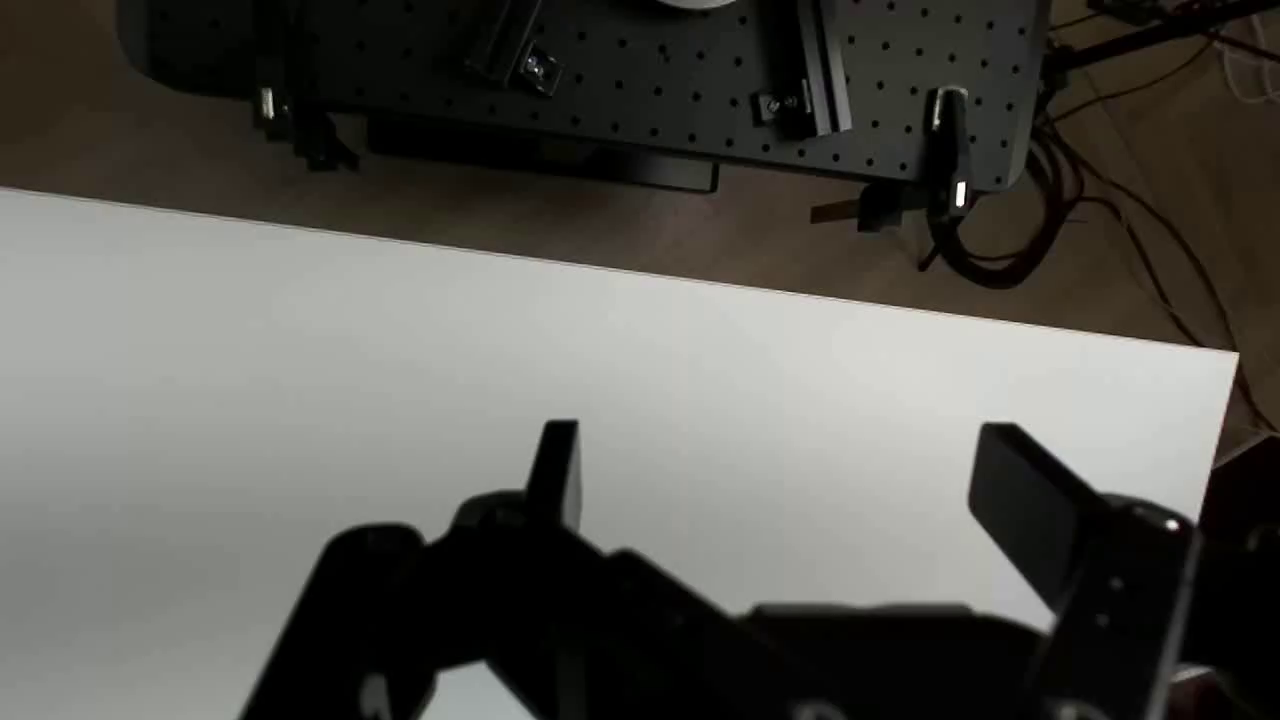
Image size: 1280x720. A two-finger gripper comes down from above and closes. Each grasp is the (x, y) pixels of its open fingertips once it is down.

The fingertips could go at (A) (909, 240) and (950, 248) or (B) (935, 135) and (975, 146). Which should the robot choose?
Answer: B

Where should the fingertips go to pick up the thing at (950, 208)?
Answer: [[930, 164], [982, 171]]

